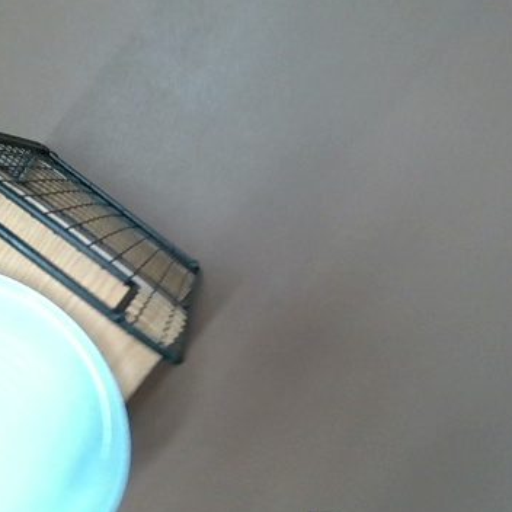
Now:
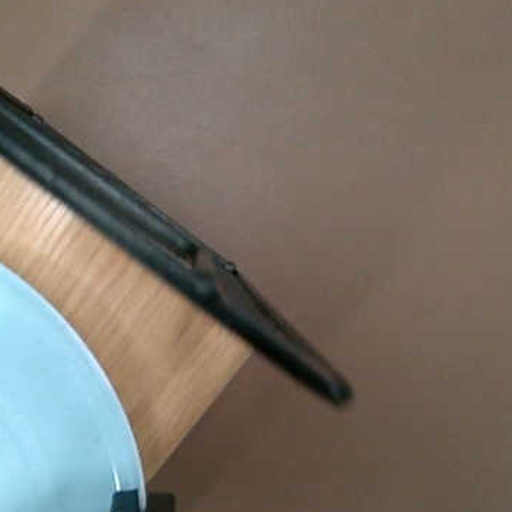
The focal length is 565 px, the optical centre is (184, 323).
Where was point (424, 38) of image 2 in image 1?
[330, 82]
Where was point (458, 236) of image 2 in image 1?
[361, 229]
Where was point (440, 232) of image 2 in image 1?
[347, 226]
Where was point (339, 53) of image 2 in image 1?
[267, 95]
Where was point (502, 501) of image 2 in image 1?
[400, 427]
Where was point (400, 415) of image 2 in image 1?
[321, 363]
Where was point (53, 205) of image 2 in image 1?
[51, 238]
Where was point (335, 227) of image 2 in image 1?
[268, 224]
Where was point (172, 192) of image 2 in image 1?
[146, 201]
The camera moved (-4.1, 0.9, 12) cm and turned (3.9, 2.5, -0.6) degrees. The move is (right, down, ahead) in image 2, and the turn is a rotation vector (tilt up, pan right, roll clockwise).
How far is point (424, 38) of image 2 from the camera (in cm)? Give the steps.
Match in image 1: (330, 82)
Lens distortion: small
Corrected for the turn = (330, 82) rotated by (-3.9, -2.5, 0.6) degrees = (303, 130)
Shift in x = 303 − 424 = -121 px
Pixels from centre = 303 − 184 = 119 px
Depth = (focal length × move right − pixels from centre × move ahead) / shift = (565 × (-4.1) − 119 × 12) / (-121) = (-2316.5 − 1428) / (-121) = -3744.5 / (-121) = 30.9 cm
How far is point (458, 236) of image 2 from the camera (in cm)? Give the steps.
Match in image 1: (361, 229)
Lens distortion: small
Corrected for the turn = (361, 229) rotated by (-3.9, -2.5, 0.6) degrees = (334, 271)
Shift in x = 334 − 458 = -124 px
Pixels from centre = 334 − 184 = 150 px
Depth = (focal length × move right − pixels from centre × move ahead) / shift = (565 × (-4.1) − 150 × 12) / (-124) = (-2316.5 − 1800) / (-124) = -4116.5 / (-124) = 33.2 cm
